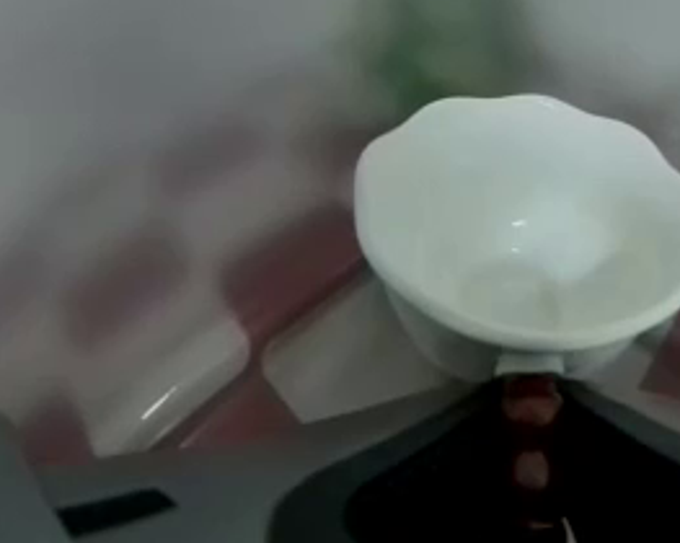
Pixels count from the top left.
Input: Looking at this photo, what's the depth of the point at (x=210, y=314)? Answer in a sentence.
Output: The estimated depth of the point at (x=210, y=314) from the camera is 23.1 cm.
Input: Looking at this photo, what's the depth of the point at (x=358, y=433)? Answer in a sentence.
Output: The estimated depth of the point at (x=358, y=433) from the camera is 9.1 cm.
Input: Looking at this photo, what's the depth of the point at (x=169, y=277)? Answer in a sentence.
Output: The estimated depth of the point at (x=169, y=277) from the camera is 23.7 cm.
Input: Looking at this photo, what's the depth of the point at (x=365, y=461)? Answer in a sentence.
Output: The estimated depth of the point at (x=365, y=461) from the camera is 7.8 cm.
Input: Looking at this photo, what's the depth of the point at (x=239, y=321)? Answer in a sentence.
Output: The estimated depth of the point at (x=239, y=321) from the camera is 22.7 cm.
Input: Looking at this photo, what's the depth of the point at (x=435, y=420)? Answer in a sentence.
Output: The estimated depth of the point at (x=435, y=420) from the camera is 9.0 cm.
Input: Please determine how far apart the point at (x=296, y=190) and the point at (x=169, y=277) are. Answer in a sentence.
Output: Measured point to point, the point at (x=296, y=190) and the point at (x=169, y=277) are 8.7 cm apart.
